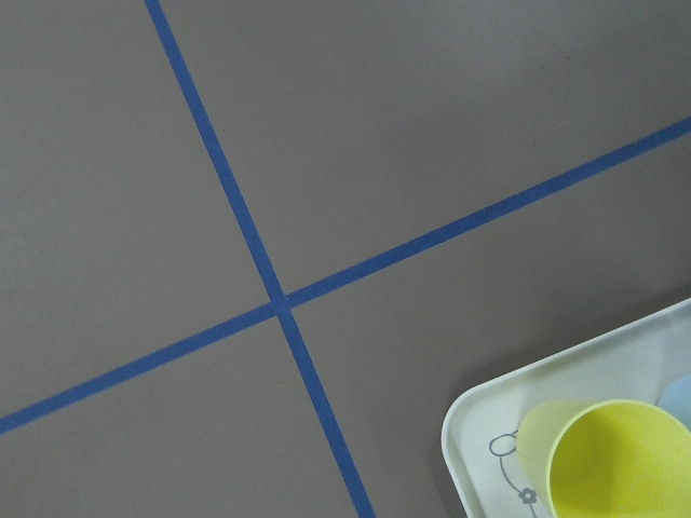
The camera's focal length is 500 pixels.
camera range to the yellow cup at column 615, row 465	29.9 cm
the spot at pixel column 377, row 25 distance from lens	36.6 cm
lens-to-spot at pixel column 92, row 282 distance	34.2 cm
